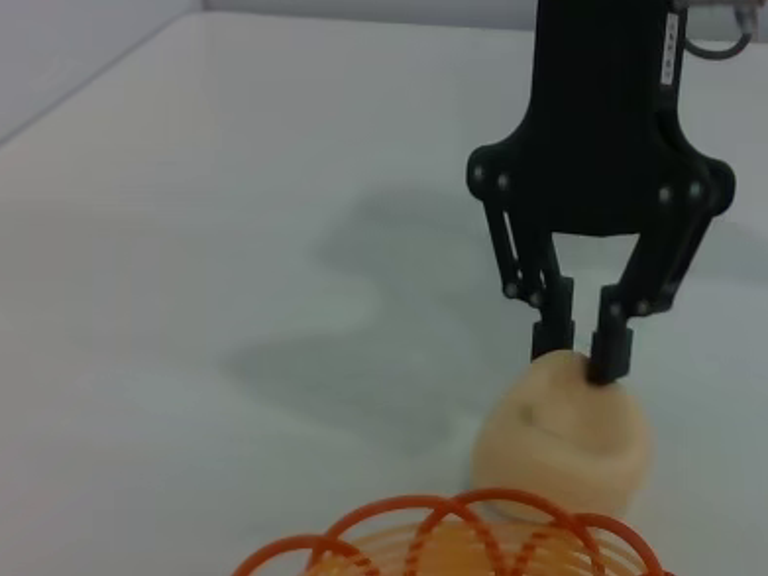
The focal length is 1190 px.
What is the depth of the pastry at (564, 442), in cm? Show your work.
Actual size ≈ 5.3 cm
Edge pixels: (551, 501), (585, 357)
Size in pixels = √((585 - 551)² + (501 - 357)²) = 148 px
Depth = focal length × actual size / size in pixels = 1190 × 5.3 / 148 = 42.6 cm
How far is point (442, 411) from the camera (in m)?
0.481
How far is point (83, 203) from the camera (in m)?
0.633
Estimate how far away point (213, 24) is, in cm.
86.9
